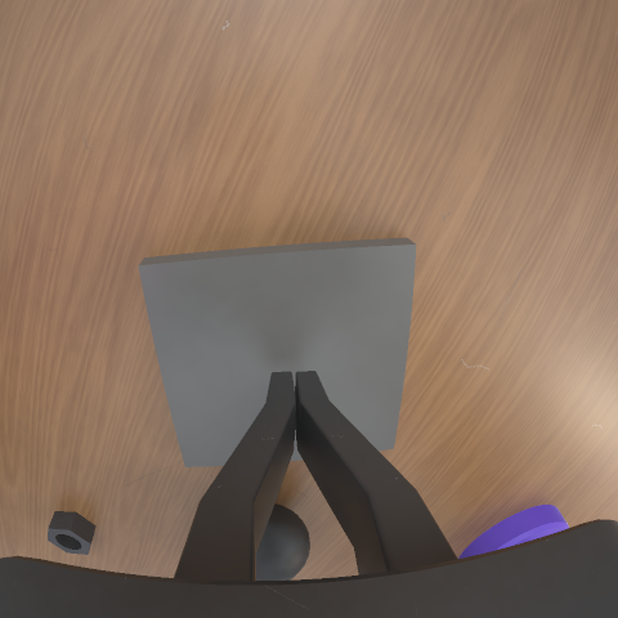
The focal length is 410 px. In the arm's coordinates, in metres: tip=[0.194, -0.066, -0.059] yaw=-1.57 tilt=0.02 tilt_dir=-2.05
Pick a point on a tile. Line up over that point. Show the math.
Tile: at (280, 327)
Going straight down, the gripper lands at: (288, 369)
Error right in the picture ~ -0.004 m
Error up in the picture ~ 0.017 m
Picture right, in the arm's axes = (cos(yaw), sin(yaw)) = (cos(-1.57), sin(-1.57)) = (0.001, -1.000)
Picture up, in the arm's axes = (-sin(yaw), cos(yaw)) = (1.000, 0.001)
Move = error right * picture right + error up * picture up = -0.004 * (0.001, -1.000) + 0.017 * (1.000, 0.001) = (0.017, 0.004) m
New position = tip + move = (0.194, -0.066) + (0.017, 0.004) = (0.211, -0.062) m
Distance to move = sqrt(0.017**2 + 0.004**2) = 0.017 m
Lined up before moving (within 0.02 m)? 0.017 < 0.02, so yes
